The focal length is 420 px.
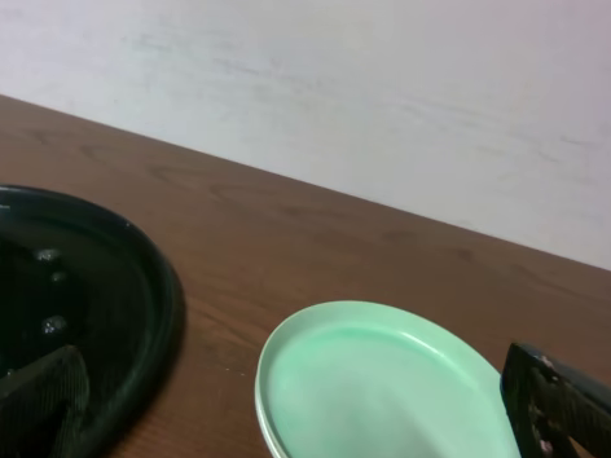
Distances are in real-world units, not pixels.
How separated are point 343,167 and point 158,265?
0.333 meters

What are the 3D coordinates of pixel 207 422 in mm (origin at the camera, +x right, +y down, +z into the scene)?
(-64, 126, 271)

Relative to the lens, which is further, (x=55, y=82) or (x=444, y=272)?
(x=55, y=82)

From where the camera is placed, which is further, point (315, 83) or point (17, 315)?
point (315, 83)

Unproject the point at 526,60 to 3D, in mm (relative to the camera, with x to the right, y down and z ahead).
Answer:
(263, -201, 508)

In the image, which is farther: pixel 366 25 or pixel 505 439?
pixel 366 25

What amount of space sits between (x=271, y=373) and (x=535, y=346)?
0.269 m

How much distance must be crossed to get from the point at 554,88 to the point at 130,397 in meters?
0.556

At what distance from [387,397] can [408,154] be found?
366 mm

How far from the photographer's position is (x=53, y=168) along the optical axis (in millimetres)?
518

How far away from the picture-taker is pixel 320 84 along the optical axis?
0.574 meters

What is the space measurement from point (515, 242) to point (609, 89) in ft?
0.713

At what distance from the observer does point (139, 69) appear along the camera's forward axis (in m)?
0.623

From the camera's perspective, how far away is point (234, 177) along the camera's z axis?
0.600m

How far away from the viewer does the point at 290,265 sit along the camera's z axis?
443mm

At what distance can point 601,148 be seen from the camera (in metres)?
0.530

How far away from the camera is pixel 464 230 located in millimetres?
605

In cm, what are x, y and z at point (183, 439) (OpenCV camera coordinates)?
(-7.6, 13.1, 25.8)

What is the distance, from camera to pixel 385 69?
0.548 meters

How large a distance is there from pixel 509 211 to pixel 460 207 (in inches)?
2.52

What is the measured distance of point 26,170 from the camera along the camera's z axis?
50.0 cm

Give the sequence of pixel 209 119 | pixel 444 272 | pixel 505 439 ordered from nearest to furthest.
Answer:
pixel 505 439 → pixel 444 272 → pixel 209 119

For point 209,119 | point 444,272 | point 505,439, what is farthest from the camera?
point 209,119
